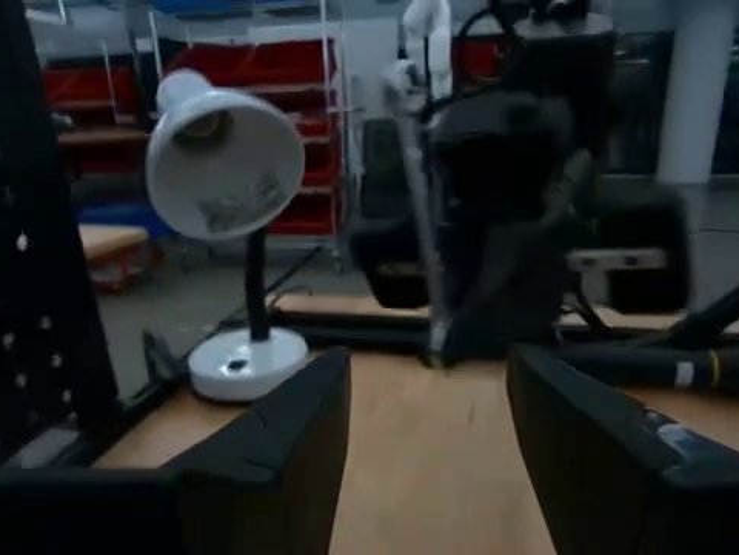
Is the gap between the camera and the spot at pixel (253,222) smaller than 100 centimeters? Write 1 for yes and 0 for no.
1
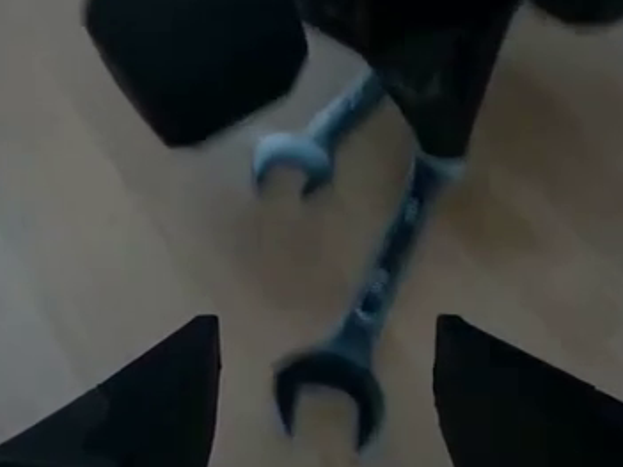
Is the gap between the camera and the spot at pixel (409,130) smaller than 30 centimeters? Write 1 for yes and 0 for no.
1
